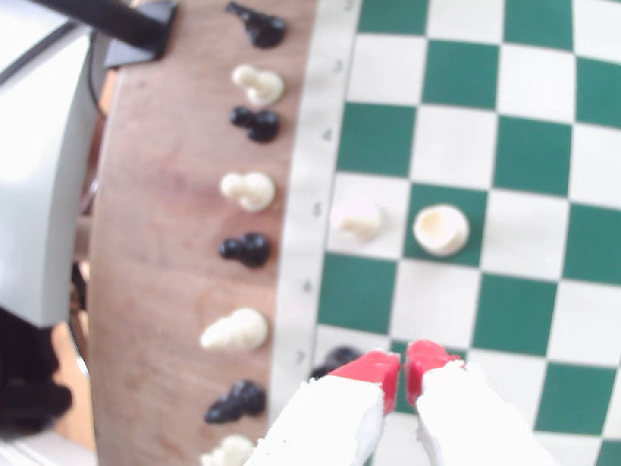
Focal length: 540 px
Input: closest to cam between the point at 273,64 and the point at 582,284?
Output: the point at 582,284
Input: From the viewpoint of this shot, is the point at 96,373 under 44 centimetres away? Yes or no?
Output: yes
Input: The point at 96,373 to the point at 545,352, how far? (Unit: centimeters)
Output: approximately 27.3 centimetres
